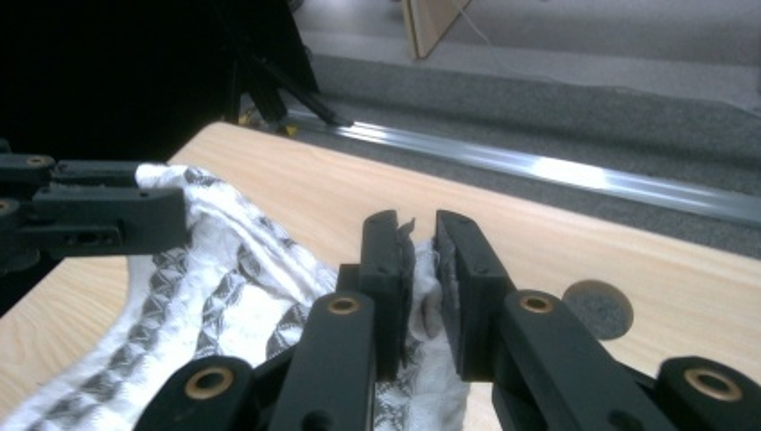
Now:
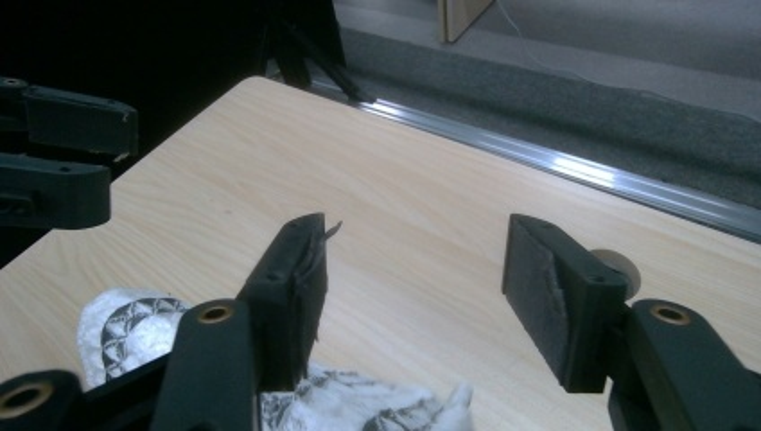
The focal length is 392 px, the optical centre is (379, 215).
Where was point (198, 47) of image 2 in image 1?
[167, 91]
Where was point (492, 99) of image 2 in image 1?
[469, 110]
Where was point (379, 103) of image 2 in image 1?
[357, 126]
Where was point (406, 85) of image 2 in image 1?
[382, 105]
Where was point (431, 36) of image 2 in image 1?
[402, 54]
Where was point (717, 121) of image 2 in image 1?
[693, 109]
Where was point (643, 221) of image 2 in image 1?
[628, 244]
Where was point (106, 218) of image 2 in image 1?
moved
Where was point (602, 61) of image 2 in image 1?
[573, 62]
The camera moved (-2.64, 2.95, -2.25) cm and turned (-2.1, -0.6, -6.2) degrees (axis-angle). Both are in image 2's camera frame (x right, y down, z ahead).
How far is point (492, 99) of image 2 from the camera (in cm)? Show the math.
Same point in image 1: (469, 110)
Lens distortion: small
With the camera's turn undone = (469, 110) rotated by (2.1, 0.6, 6.2) degrees = (486, 105)
Parallax in x = 486 - 492 = -6 px, too small to triangulate
Estimated depth ≈ 140.8 cm
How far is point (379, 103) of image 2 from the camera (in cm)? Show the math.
Same point in image 1: (357, 126)
Lens distortion: small
With the camera's turn undone = (357, 126) rotated by (2.1, 0.6, 6.2) degrees = (372, 109)
Parallax in x = 372 - 379 = -7 px, too small to triangulate
Estimated depth ≈ 149.1 cm
